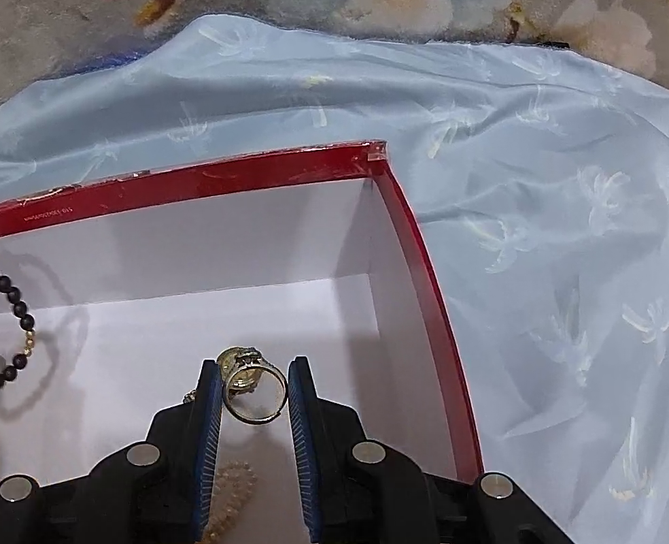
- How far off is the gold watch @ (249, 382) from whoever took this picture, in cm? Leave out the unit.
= 19.5
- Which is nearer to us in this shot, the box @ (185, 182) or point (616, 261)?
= box @ (185, 182)
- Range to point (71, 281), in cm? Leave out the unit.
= 21.0
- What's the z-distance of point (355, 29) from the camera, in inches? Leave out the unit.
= 11.8
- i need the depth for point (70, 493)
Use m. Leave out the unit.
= 0.063
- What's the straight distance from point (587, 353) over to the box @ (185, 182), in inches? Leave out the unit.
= 8.6
